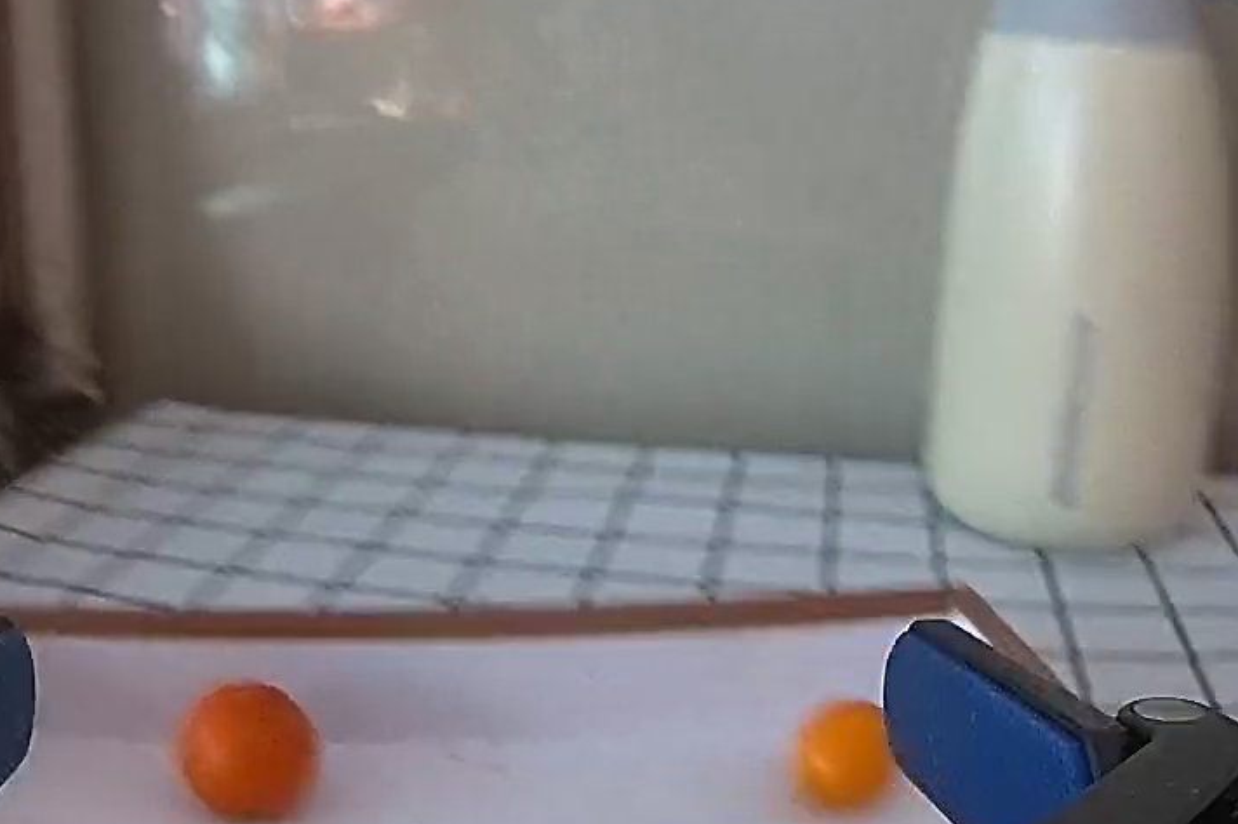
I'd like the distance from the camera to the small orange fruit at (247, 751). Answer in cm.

around 34.7 cm

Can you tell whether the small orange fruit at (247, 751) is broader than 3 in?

no

